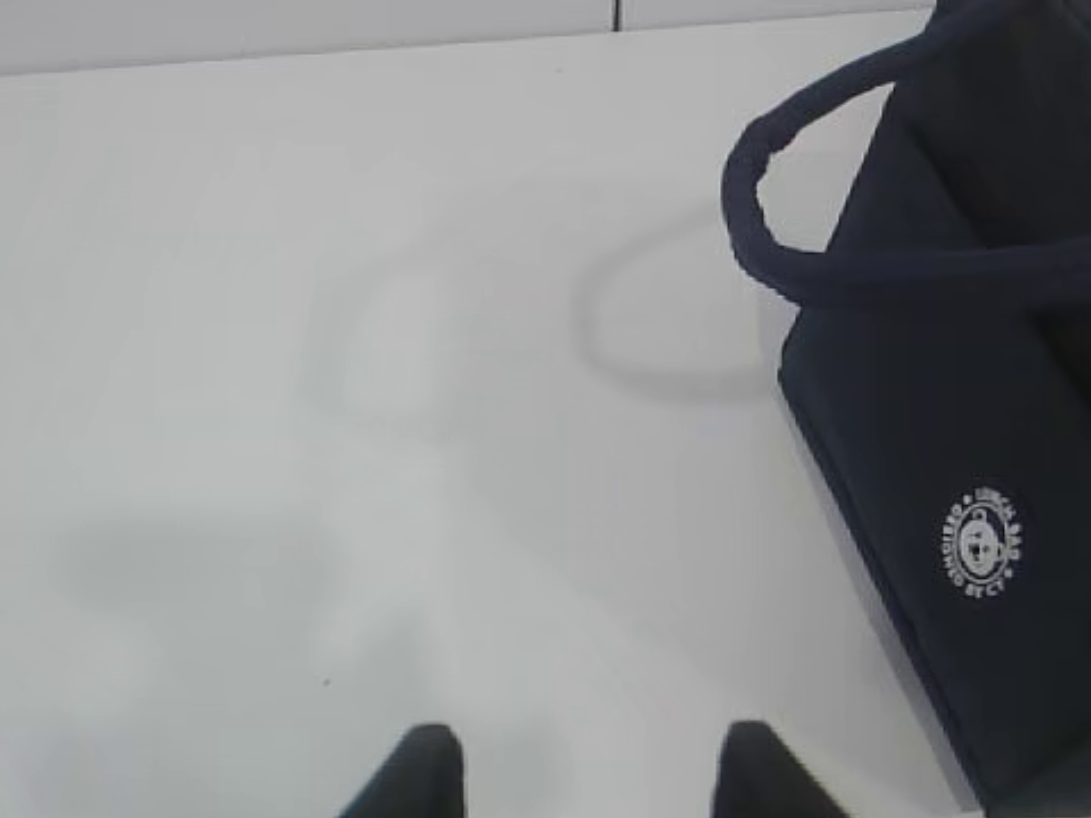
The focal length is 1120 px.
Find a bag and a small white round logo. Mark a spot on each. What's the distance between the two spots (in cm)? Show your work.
Bag: at (1039, 362), depth ≈ 30.3 cm
Small white round logo: at (980, 528), depth ≈ 33.9 cm
Difference across the image ≈ 4.5 cm
Depth difference = 33.9 - 30.3 = 3.6 cm
Straight-line distance = √(difference across the image² + depth difference²) = √(4.5² + 3.6²) = 5.8 cm
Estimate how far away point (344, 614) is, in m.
0.408
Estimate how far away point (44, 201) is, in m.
0.558
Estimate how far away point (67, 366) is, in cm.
48.6
